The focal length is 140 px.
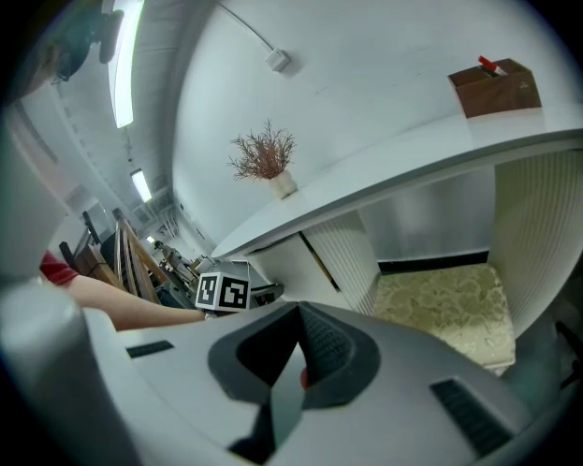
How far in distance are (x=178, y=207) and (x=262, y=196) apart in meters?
3.67

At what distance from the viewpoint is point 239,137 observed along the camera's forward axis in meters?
0.85

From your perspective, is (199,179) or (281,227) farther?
(199,179)

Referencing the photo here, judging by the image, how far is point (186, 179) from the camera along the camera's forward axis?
1.85 metres

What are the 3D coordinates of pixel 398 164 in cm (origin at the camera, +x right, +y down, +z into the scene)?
(12.2, -7.9, 12.7)

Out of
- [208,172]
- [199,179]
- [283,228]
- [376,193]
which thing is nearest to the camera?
[376,193]

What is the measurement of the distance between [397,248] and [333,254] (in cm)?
62.9

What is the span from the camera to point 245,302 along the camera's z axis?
0.792 ft

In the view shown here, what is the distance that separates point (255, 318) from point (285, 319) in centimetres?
2.2

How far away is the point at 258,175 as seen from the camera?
1.580 feet

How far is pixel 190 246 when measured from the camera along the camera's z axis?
15.321 feet

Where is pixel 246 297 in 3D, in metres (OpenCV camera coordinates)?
(-0.085, 0.121, 0.248)

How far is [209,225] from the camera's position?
2.45 metres

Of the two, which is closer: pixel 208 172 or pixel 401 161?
pixel 401 161

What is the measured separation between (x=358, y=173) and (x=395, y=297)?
33.5cm

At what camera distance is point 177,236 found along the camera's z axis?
4.53 m

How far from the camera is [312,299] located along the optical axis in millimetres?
370

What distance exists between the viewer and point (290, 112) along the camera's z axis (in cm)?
58.1

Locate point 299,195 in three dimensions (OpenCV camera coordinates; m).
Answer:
(0.021, -0.096, 0.348)

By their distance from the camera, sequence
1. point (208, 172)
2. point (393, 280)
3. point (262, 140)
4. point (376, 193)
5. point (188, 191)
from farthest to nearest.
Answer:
point (188, 191) > point (208, 172) > point (262, 140) > point (393, 280) > point (376, 193)

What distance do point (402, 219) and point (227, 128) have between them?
128.0 cm

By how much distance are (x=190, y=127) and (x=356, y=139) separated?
1.60 metres

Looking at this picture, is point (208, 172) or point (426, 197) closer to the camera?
point (426, 197)
